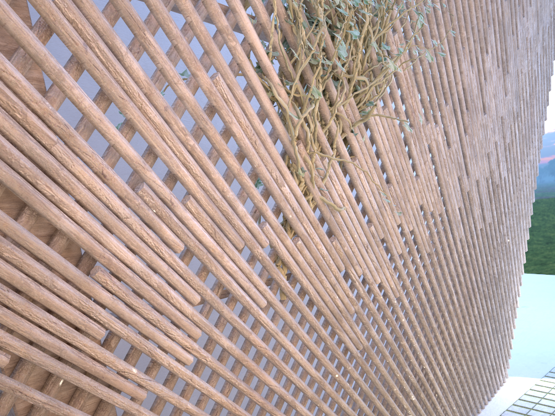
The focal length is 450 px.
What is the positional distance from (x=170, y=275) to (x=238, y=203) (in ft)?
1.08

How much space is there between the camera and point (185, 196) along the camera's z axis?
133cm

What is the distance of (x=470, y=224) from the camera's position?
10.6 feet

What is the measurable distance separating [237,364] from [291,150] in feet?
2.39

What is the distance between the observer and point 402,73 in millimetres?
2301

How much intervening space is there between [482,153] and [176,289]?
263 cm

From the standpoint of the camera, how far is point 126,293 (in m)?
1.12

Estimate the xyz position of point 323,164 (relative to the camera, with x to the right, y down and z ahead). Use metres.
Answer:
(0.17, -0.14, 1.83)

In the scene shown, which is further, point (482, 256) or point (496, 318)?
point (496, 318)

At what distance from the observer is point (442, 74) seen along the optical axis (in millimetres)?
2684

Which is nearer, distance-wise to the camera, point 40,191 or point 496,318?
point 40,191

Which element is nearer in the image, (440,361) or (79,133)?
(79,133)

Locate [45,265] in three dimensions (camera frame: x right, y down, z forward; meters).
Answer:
(-0.52, 0.12, 1.04)

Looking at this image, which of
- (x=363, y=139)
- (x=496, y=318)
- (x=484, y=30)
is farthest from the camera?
(x=496, y=318)

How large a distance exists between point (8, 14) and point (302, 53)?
3.01 ft

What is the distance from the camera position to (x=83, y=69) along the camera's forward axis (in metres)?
1.19

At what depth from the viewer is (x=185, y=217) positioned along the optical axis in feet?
4.25

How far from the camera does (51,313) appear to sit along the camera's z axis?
1041mm

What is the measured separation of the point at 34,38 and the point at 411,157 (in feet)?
5.91

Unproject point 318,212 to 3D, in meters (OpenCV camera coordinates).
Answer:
(0.33, 0.04, 3.98)

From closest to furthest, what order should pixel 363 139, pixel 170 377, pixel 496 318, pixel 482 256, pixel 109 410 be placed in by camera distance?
pixel 109 410, pixel 170 377, pixel 363 139, pixel 482 256, pixel 496 318

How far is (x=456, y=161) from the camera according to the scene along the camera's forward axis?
291 cm

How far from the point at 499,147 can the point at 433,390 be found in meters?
1.74
